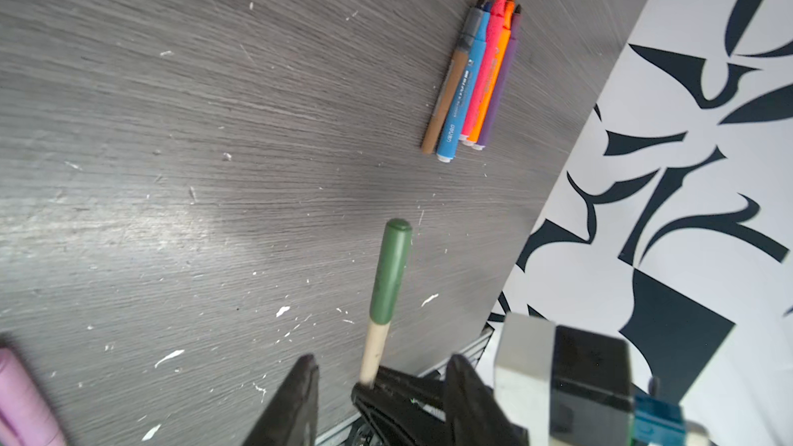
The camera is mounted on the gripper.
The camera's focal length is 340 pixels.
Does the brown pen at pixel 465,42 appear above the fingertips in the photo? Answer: Yes.
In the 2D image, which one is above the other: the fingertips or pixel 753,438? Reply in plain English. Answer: The fingertips appear above pixel 753,438 in the 2D image.
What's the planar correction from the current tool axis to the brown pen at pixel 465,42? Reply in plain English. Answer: You'd move 6.9 centimetres right and 6.4 centimetres up.
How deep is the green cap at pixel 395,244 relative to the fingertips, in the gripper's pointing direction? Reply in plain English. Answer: Roughly 6.2 centimetres.
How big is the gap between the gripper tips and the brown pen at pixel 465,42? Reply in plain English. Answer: About 23.5 centimetres straight-line.
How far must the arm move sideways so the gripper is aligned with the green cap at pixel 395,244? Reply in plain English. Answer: Should be 0.9 centimetres right.
